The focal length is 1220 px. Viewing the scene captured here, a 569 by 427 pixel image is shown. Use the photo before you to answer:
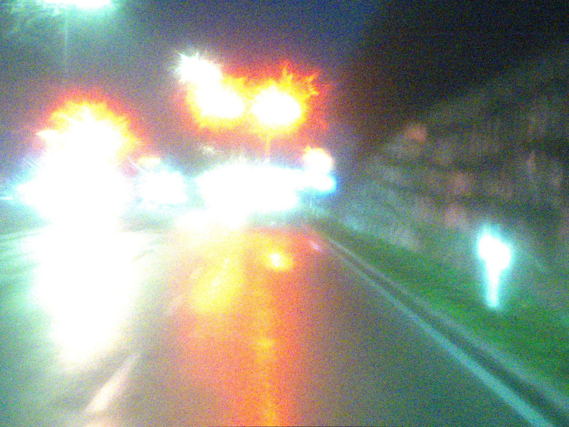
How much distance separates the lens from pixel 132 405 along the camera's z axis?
342 inches

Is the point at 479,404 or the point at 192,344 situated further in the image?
the point at 192,344

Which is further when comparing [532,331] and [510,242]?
[510,242]

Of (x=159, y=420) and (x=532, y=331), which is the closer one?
(x=159, y=420)

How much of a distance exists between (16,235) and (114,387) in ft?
67.0

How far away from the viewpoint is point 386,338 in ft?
42.5

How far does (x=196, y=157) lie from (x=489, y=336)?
67.1 m

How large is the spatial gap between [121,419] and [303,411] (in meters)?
1.33

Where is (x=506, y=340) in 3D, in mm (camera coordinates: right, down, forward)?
(2180, 1239, 11919)

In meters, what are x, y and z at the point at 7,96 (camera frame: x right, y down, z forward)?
(-6.60, -2.77, 29.08)

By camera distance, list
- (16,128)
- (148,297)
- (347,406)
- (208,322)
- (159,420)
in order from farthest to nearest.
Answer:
(16,128) → (148,297) → (208,322) → (347,406) → (159,420)

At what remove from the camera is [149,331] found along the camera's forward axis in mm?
13092

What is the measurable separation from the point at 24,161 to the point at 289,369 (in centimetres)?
1992

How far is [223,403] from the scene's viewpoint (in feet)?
29.0

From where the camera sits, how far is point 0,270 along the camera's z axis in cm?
2917

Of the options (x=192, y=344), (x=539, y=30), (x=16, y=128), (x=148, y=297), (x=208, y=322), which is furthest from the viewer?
(x=539, y=30)

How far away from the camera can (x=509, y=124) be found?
17.7 m

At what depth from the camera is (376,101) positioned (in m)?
69.0

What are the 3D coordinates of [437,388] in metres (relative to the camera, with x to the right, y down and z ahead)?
(1.23, 1.40, 9.77)

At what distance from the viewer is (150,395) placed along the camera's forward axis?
9193 millimetres

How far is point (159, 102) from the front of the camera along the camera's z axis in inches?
3075

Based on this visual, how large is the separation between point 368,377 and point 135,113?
69.2 meters

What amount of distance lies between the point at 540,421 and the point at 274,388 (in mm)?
2231
